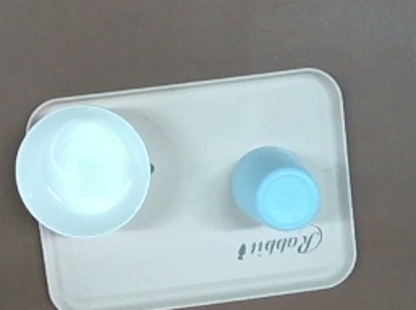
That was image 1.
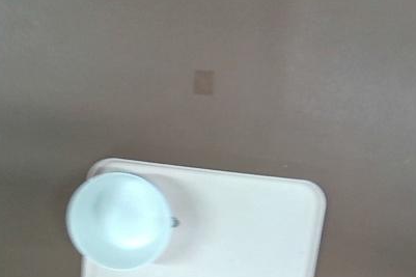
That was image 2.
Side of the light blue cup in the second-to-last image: right.
